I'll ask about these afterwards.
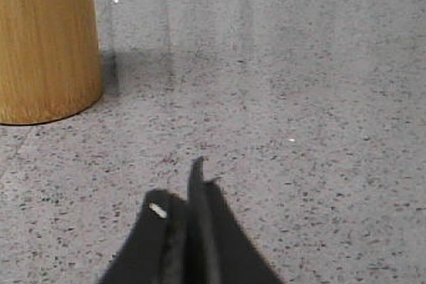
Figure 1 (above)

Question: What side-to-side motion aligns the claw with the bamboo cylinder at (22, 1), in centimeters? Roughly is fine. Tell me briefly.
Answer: It's 9 cm to the left.

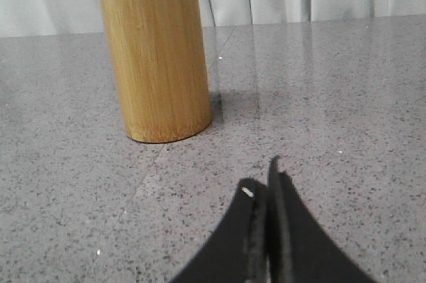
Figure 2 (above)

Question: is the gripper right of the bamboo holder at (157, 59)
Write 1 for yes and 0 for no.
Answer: 1

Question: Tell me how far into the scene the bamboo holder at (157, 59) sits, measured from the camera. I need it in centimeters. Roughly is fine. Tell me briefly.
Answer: The depth is 33 cm.

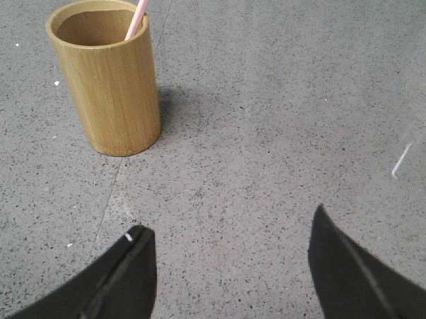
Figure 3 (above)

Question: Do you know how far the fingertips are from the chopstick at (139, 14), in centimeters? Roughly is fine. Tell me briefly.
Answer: Looks like 25 cm.

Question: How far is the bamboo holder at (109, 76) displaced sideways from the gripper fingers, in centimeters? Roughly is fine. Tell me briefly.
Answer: Best guess: 10 cm to the left.

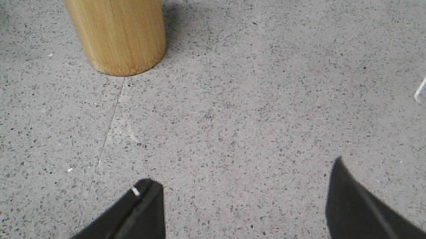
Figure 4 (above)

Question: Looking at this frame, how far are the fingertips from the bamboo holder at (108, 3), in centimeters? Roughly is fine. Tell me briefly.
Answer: Something like 23 cm.

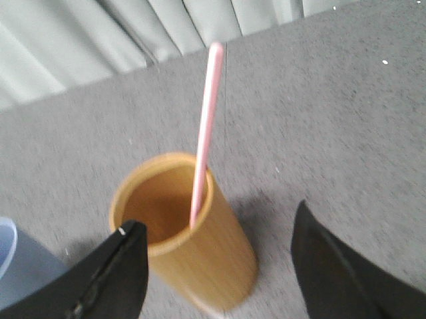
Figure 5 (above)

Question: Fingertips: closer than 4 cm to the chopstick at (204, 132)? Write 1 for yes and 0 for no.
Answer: 0

